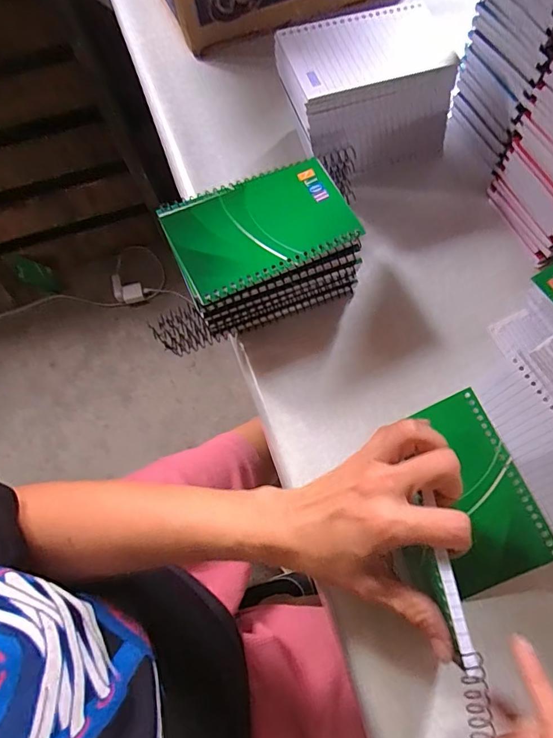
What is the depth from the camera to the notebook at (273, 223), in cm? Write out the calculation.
Edge pixels: (178, 265), (345, 198)
True size across the line of sight ≈ 13.4 cm
Apparent size = √((345 - 178)² + (265 - 198)²) = 180 px
Focal length ≈ 450 px
Distance = focal length × true size / apparent size = 450 × 13.4 / 180 = 33.5 cm
